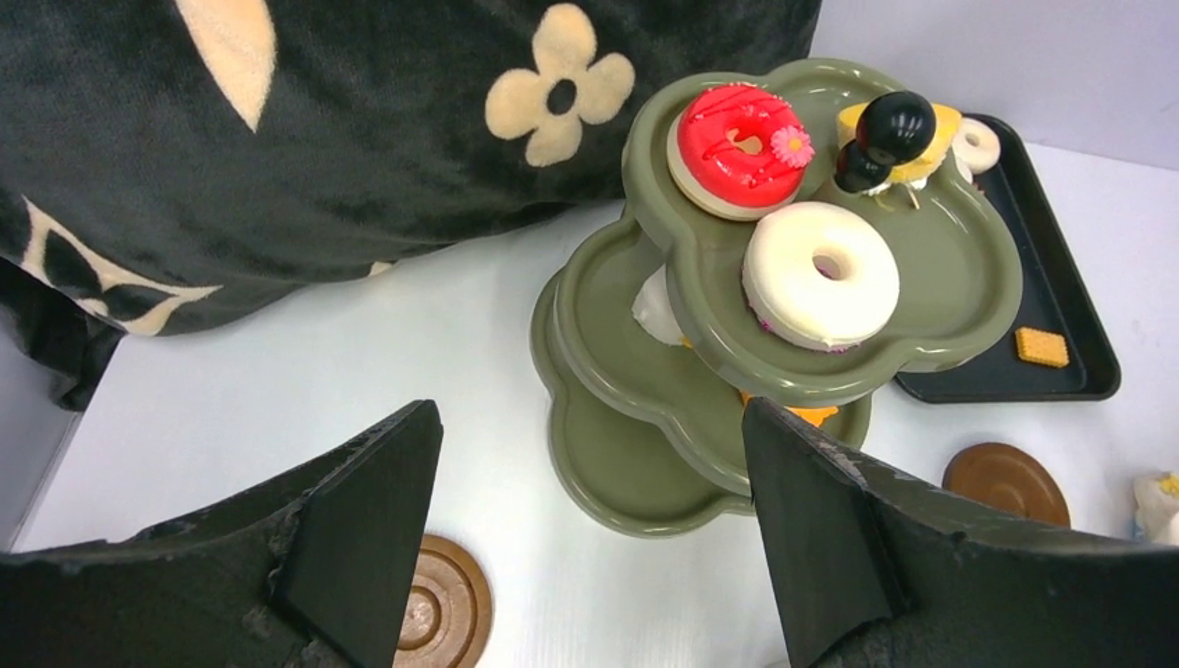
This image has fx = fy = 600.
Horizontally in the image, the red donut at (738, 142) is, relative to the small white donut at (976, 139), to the left.
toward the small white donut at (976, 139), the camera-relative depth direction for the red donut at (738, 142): farther
